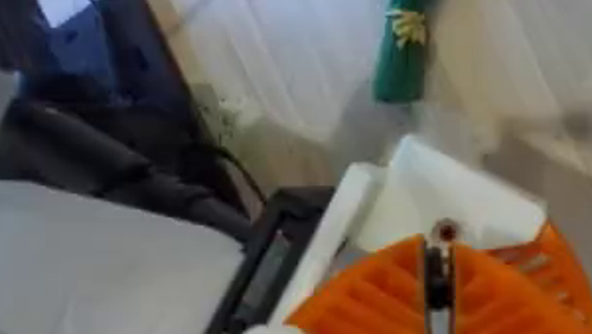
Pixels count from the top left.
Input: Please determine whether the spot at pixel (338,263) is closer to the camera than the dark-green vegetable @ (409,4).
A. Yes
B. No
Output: A
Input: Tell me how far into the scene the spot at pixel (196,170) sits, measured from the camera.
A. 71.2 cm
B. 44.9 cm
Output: B
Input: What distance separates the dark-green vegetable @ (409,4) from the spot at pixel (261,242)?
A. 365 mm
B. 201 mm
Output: B
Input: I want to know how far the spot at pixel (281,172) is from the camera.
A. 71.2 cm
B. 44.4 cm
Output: B
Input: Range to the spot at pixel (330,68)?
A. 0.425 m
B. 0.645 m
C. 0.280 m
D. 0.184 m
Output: A
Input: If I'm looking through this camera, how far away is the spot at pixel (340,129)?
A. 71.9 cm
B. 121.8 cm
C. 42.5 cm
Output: C
